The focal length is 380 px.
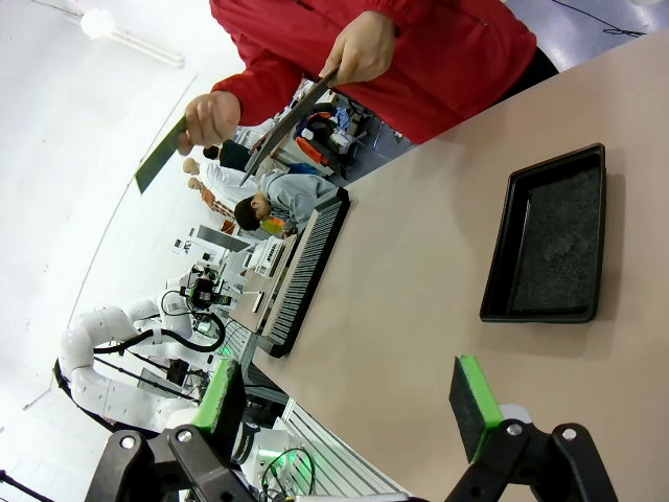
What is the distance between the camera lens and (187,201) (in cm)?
516.9

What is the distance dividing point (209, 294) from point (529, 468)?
1.055m

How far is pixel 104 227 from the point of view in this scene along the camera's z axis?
15.073 feet

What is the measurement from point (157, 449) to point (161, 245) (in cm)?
544.8

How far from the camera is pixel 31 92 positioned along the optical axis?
396.2 centimetres

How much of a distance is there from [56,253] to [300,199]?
13.122 ft

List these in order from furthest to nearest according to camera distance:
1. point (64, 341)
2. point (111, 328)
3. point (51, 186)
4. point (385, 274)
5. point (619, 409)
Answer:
point (51, 186) → point (111, 328) → point (64, 341) → point (385, 274) → point (619, 409)

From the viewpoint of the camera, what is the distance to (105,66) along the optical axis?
4543 mm

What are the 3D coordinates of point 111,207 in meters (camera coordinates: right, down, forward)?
(-3.204, -0.751, 4.656)

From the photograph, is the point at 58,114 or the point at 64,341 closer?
the point at 64,341

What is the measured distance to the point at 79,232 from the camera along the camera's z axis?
14.480 feet

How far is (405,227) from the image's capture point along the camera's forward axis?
26.77 inches

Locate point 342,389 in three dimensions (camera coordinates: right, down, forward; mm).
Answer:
(10, 223, 622)

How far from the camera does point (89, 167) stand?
4.495 m

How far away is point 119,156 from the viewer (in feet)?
15.520

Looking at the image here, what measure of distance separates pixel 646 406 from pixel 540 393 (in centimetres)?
11.0

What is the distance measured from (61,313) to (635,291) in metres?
5.737

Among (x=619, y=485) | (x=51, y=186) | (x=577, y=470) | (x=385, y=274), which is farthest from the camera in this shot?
(x=51, y=186)

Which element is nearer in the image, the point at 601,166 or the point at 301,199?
the point at 601,166

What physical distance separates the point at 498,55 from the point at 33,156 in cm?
595.6

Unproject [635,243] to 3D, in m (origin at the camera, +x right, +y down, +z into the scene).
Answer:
(0.270, -0.016, 0.263)

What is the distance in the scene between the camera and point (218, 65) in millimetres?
4841
